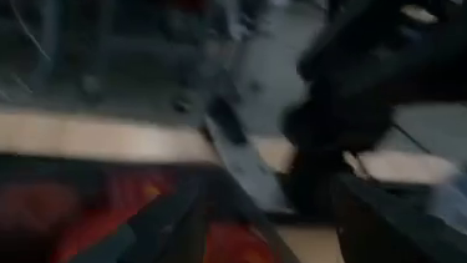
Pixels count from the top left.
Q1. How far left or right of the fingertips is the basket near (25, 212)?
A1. Close to 0.125 metres to the left.

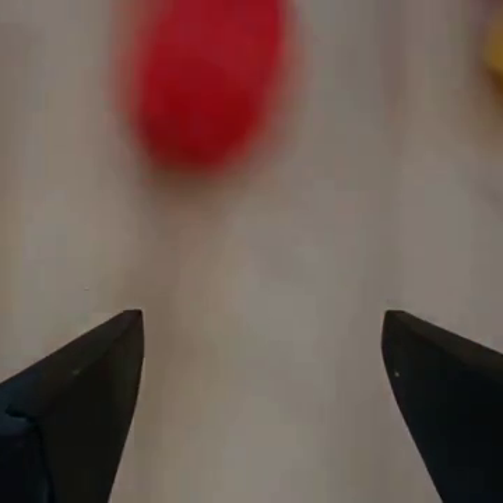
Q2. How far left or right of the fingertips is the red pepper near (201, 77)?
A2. Close to 0.020 metres to the left.

